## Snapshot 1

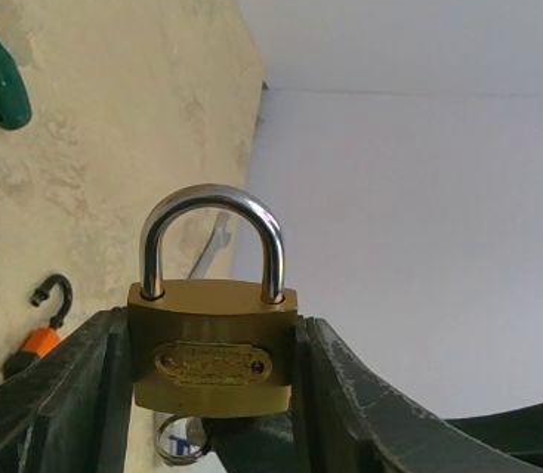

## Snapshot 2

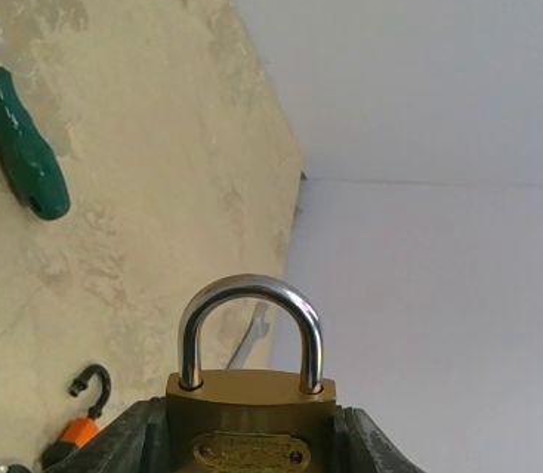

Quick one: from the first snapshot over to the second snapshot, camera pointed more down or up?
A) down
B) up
B) up

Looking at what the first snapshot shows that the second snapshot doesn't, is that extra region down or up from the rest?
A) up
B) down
B) down

